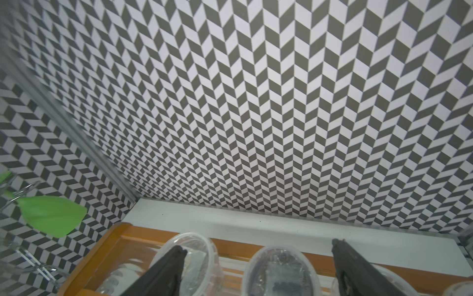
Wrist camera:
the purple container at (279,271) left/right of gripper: Right.
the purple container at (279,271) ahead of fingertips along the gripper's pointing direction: 3 cm.
